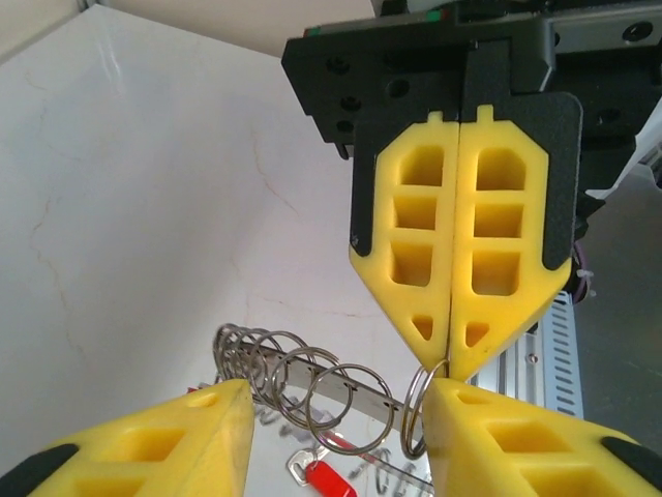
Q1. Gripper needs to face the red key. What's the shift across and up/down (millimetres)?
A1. Left 10 mm; down 244 mm.

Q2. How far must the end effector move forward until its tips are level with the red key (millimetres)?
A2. Approx. 150 mm.

